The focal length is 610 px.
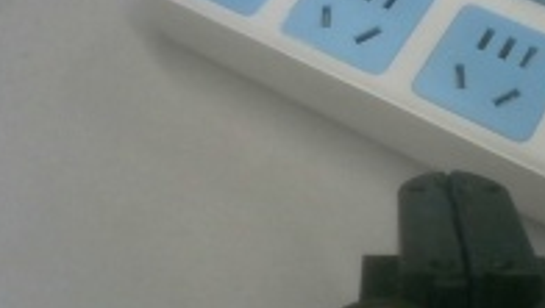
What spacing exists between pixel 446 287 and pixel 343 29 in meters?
0.107

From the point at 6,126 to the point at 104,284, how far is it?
0.066 meters

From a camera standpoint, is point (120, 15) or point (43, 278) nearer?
point (43, 278)

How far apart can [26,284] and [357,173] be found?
0.327 ft

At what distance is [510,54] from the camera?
0.510ft

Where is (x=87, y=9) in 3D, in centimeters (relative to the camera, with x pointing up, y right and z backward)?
(5.0, -6.2, -23.0)

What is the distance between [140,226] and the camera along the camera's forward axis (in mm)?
188

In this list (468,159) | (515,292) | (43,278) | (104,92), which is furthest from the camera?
(104,92)

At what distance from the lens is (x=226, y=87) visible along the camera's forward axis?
204mm

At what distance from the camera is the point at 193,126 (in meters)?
0.200

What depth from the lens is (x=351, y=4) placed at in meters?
0.173

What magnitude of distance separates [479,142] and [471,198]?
0.164 feet

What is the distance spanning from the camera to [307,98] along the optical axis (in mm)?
186

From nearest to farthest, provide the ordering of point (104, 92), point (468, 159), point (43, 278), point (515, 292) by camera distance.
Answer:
point (515, 292)
point (468, 159)
point (43, 278)
point (104, 92)

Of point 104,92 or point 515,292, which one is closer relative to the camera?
point 515,292

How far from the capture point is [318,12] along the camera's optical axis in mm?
174

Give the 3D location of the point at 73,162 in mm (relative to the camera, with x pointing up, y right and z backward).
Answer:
(-3, -60, -202)

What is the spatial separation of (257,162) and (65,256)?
6.1 centimetres

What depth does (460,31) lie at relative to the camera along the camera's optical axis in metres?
0.161

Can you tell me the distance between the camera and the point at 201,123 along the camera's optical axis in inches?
7.86

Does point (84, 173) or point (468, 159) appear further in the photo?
point (84, 173)

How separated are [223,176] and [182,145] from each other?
0.058 feet

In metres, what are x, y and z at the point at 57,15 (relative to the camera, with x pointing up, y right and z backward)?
(0.048, -0.073, -0.231)
